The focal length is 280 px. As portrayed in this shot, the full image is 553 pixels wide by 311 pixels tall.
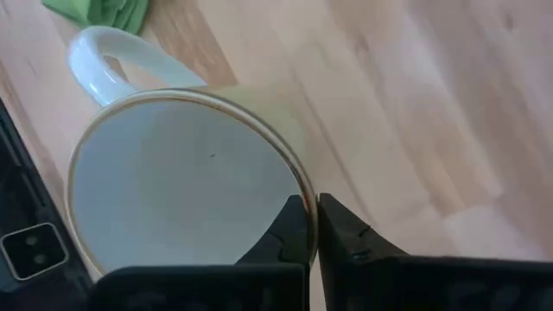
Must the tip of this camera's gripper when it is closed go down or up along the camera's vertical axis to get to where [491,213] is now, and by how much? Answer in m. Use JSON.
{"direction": "down", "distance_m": 0.021}

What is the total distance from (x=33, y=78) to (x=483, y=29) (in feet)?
1.295

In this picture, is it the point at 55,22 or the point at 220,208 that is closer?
the point at 220,208

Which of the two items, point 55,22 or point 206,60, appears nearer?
point 206,60

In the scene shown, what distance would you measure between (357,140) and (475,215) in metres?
0.100

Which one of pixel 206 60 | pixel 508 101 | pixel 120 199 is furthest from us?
pixel 206 60

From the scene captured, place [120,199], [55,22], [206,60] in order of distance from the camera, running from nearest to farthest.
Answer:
[120,199], [206,60], [55,22]

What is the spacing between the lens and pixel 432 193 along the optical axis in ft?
0.672

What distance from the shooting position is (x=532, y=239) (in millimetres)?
194

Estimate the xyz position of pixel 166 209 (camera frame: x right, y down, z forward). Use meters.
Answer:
(-0.051, 0.024, 0.128)

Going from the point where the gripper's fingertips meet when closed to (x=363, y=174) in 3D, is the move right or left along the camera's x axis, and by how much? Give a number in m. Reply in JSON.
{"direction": "right", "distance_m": 0.056}

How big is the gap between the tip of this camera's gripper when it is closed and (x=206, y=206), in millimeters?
46

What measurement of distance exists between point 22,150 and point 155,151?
27.5cm

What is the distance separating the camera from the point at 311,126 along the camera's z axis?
0.220m

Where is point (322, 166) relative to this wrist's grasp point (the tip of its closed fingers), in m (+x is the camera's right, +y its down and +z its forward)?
(0.025, -0.012, 0.112)

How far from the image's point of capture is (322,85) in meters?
0.216

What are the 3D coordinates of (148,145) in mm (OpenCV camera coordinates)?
(-53, -5, 114)

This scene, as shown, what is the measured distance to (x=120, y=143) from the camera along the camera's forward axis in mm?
112

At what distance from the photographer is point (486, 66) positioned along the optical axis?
0.624ft

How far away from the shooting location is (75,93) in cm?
26.8

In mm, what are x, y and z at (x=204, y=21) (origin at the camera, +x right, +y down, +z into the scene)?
(-61, -114, 232)

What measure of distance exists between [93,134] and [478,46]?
0.234 meters

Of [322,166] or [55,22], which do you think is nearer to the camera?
[322,166]

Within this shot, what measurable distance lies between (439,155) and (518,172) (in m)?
0.051

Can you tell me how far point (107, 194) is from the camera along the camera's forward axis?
12.1 centimetres

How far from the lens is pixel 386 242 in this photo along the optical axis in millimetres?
68

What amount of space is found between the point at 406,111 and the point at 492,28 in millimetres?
76
